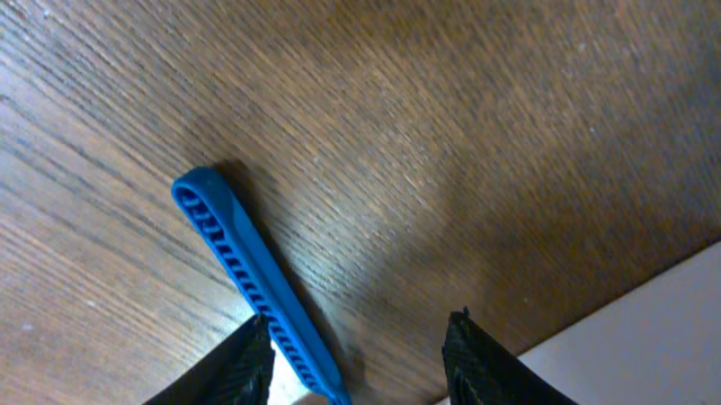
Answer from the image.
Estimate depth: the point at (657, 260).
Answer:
128 mm
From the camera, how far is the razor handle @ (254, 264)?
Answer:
98 mm
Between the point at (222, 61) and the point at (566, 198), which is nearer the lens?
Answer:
The point at (222, 61)
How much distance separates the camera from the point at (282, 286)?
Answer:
107 mm
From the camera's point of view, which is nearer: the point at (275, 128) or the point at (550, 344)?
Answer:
The point at (275, 128)
